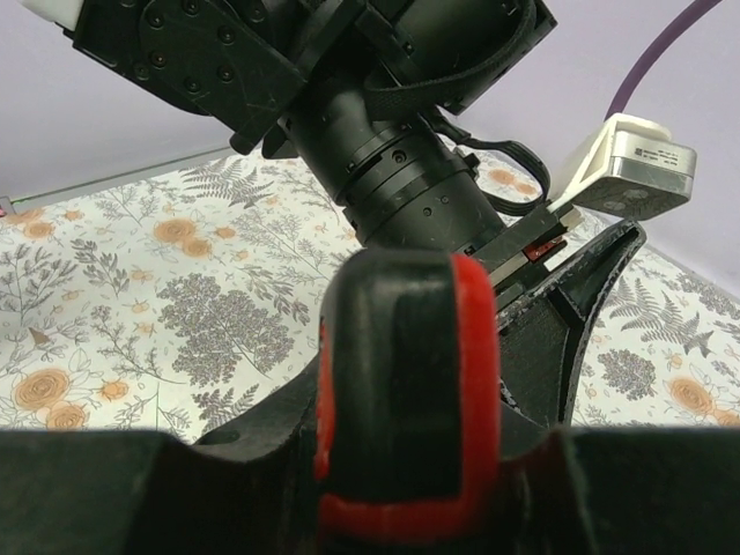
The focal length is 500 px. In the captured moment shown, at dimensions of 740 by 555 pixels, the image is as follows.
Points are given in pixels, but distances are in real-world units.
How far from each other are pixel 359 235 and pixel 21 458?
19.3cm

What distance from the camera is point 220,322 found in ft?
1.573

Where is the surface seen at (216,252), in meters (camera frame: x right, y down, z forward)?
(-0.167, -0.027, 0.551)

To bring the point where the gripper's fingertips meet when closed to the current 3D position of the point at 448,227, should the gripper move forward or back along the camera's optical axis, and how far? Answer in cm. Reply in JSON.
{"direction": "forward", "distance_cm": 5.4}

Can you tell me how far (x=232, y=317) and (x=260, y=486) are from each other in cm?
44.9

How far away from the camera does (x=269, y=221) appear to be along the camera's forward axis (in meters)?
0.600

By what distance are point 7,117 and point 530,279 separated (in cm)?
66.6

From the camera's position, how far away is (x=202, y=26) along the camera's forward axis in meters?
0.174

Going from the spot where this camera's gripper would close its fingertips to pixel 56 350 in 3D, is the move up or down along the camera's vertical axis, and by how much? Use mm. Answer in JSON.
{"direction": "down", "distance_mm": 44}

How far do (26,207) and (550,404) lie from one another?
2.135 feet

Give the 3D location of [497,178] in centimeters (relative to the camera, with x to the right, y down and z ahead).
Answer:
(18.6, -14.4, 72.3)

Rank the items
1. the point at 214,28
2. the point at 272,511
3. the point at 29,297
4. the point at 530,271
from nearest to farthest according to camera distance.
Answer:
the point at 272,511
the point at 214,28
the point at 530,271
the point at 29,297

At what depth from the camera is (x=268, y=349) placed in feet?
1.507

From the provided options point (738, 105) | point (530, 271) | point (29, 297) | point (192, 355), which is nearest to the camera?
point (530, 271)

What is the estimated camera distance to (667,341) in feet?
1.678

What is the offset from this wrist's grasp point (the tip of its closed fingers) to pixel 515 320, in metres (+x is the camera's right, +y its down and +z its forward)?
(0.050, -0.004, 0.033)

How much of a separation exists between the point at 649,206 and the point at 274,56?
174 millimetres

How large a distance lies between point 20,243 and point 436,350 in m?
0.607

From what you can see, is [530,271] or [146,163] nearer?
[530,271]

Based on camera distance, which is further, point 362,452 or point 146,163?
point 146,163

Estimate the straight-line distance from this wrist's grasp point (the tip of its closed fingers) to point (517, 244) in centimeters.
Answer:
7.6

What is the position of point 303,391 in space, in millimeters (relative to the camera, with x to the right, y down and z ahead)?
(-13, 23, 101)

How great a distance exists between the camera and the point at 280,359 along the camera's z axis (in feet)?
1.487

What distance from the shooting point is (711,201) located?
584 millimetres

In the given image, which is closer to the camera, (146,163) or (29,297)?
(29,297)

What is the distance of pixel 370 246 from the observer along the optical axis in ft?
0.720

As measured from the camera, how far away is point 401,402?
5.9 centimetres
